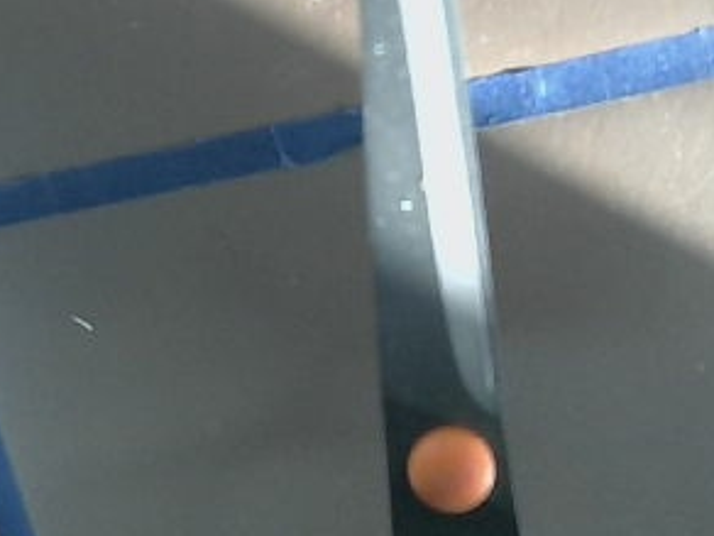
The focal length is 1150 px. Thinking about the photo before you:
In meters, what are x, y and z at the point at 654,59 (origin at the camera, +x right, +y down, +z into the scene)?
(0.060, -0.042, 0.233)

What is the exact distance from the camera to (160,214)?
10.16 inches

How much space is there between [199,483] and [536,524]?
0.081 m

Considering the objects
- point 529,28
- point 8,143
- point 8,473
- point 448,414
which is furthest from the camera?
point 8,473

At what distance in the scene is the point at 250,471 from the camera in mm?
271

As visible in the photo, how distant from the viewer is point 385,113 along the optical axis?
0.138 meters

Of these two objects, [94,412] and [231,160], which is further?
[94,412]

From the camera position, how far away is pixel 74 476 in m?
0.278

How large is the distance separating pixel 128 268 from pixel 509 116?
9.3cm

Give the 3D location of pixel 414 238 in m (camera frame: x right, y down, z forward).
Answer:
(0.007, -0.003, 0.136)

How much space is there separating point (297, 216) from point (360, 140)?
0.073 feet

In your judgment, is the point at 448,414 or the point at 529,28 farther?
the point at 529,28

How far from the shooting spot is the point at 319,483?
26.9 cm

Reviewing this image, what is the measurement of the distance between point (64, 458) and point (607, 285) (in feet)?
0.447

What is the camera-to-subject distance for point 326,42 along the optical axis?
0.243 meters

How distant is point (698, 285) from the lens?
0.797 feet

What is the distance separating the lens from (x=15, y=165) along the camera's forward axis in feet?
0.857

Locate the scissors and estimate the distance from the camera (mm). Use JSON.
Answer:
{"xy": [438, 353], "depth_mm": 134}
